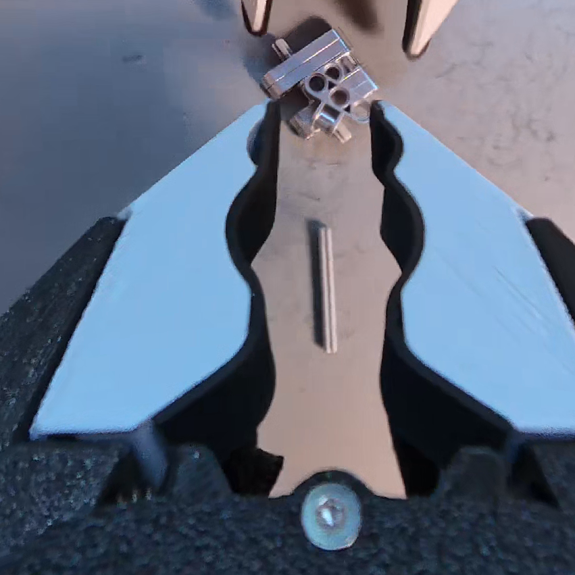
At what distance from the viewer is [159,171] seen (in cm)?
17.5

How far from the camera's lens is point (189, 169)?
108 millimetres

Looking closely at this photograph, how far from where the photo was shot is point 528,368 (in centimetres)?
7.2

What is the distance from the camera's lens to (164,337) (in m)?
0.079

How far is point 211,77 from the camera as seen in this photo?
0.170 m

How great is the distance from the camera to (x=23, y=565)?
0.189 feet

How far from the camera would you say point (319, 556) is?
57mm
